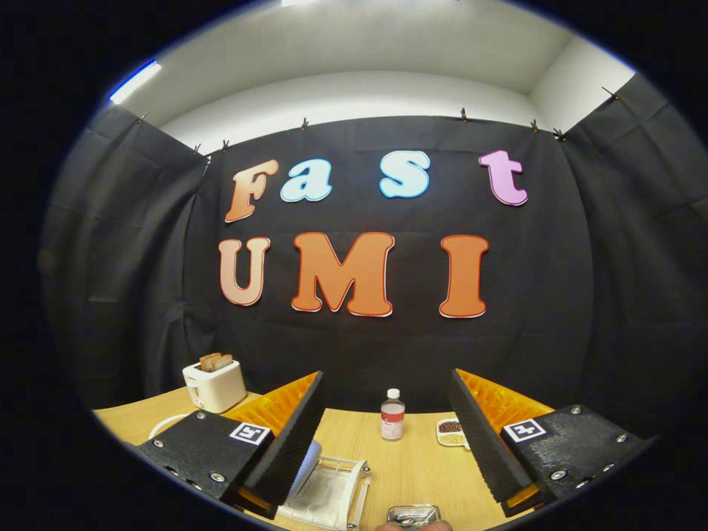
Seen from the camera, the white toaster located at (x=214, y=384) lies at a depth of 20.4 in.
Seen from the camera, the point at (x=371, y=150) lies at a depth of 33.6 in.
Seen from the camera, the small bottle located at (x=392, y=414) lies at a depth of 17.3 in.
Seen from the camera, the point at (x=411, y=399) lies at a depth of 25.6 in.
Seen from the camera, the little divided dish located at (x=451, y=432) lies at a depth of 17.0 in.
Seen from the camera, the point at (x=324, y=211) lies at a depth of 33.3 in.
